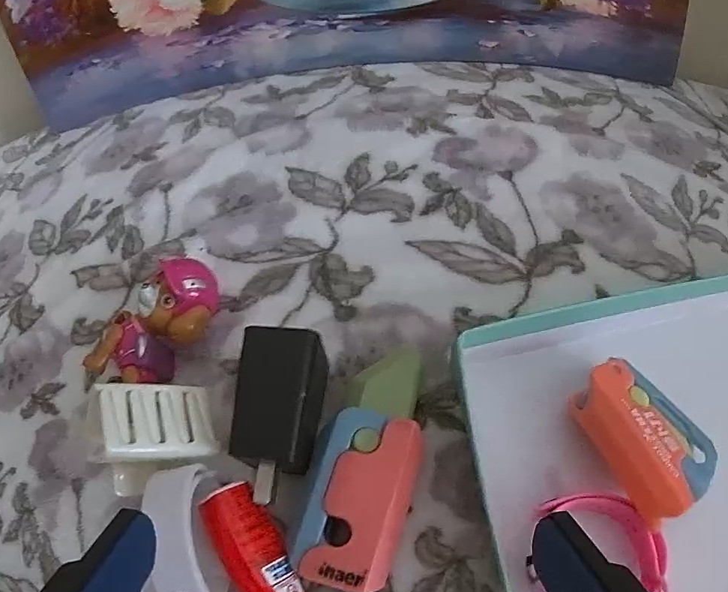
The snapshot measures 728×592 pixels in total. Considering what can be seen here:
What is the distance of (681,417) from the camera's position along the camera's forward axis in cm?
16.3

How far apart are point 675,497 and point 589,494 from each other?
36 mm

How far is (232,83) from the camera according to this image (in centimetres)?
36.0

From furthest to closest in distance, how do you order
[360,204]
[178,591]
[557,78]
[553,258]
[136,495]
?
[557,78] → [360,204] → [553,258] → [136,495] → [178,591]

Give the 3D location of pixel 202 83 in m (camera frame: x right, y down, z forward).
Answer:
(-0.136, -0.192, 0.357)

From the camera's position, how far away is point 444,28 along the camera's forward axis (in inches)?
12.90

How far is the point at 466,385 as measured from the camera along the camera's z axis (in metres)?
0.167

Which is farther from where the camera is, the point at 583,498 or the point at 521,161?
the point at 521,161

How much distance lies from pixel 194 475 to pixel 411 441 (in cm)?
8.5

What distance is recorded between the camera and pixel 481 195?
0.262 meters

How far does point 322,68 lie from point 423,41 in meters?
0.086

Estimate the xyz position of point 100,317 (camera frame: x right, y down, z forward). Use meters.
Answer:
(-0.153, 0.007, 0.238)

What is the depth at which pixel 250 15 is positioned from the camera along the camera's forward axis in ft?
1.037

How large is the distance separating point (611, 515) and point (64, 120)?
51.8 centimetres

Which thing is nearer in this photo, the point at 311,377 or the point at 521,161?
the point at 311,377

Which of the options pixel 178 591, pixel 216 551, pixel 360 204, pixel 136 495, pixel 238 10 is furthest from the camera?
pixel 238 10

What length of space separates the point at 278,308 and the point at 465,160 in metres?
0.150

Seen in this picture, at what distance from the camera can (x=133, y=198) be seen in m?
0.291

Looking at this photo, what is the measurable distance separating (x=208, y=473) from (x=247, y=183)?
0.602 ft

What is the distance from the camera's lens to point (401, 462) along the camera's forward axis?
165mm

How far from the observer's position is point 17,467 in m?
0.191

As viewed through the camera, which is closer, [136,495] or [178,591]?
[178,591]

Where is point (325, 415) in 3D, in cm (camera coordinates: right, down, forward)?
(-1.7, 5.2, 19.7)
